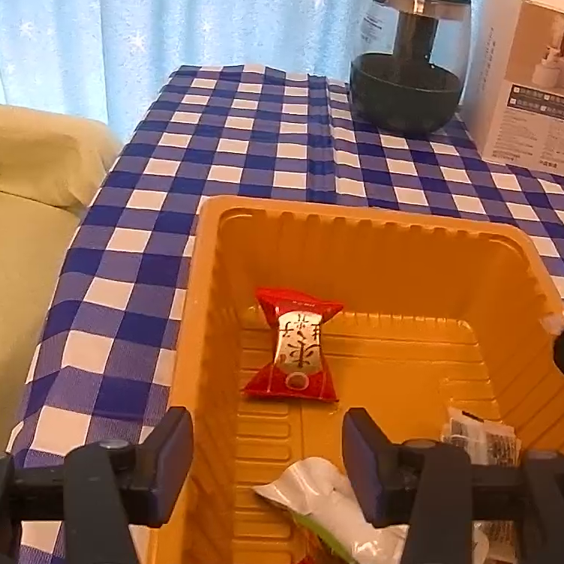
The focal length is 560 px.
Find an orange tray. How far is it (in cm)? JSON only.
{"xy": [445, 301], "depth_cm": 36.3}
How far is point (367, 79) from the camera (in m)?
0.562
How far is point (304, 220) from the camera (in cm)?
33.5
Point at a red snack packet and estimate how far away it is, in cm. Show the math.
Location: (299, 372)
Edges: (290, 397), (297, 292)
Size in pixels = √((297 - 290)² + (397 - 292)²) = 105 px
Physical size ≈ 6.0 cm
Distance = focal length · physical size / size in pixels = 560 · 6.0 / 105 = 32.0 cm
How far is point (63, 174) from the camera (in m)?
0.983
